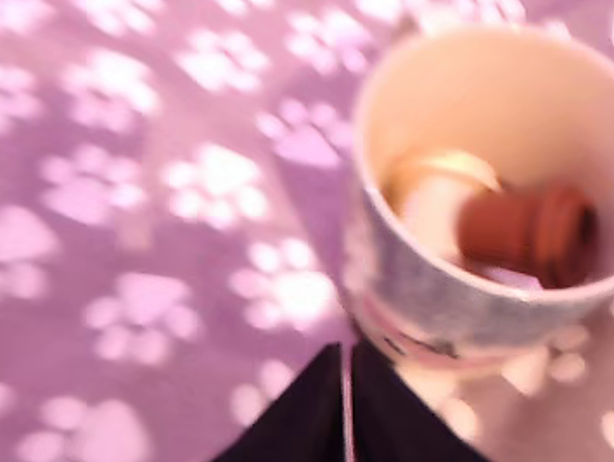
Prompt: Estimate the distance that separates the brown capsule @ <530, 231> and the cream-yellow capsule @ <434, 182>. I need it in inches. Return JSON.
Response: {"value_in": 1.4}

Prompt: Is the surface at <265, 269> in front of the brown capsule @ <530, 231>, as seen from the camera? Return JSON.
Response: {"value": false}

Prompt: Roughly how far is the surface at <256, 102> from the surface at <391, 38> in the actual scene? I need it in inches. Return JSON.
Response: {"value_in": 2.5}

